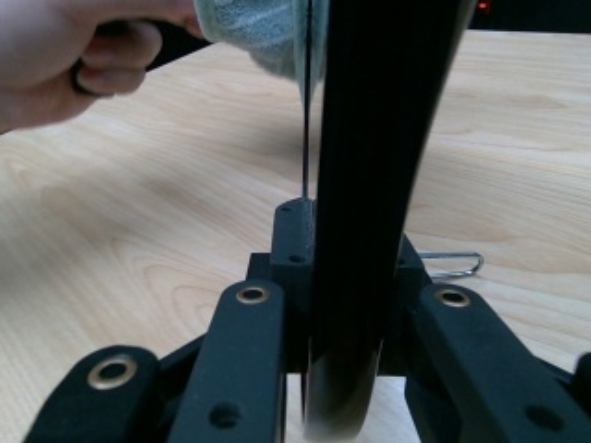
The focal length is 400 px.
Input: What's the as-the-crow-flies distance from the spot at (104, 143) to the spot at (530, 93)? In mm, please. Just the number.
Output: 385
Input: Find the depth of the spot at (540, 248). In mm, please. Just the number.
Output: 196
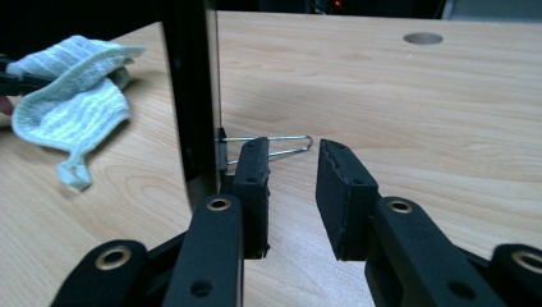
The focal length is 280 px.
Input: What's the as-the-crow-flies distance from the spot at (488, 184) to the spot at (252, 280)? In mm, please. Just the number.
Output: 163
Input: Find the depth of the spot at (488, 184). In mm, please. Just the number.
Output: 180
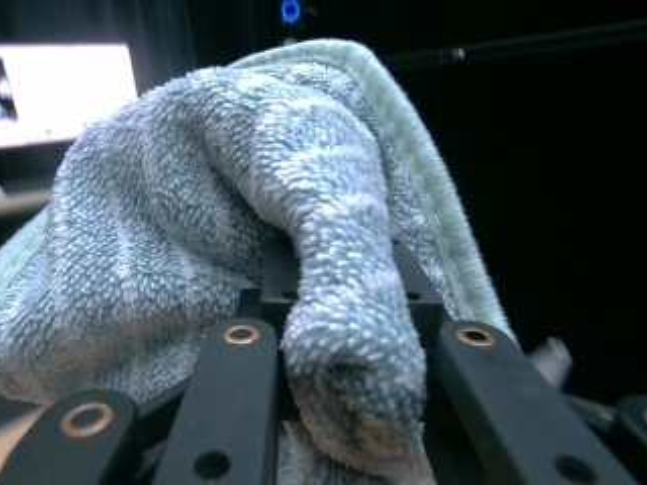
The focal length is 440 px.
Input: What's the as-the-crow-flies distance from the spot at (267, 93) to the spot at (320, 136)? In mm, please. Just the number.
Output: 16
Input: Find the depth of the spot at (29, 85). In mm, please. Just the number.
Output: 1478
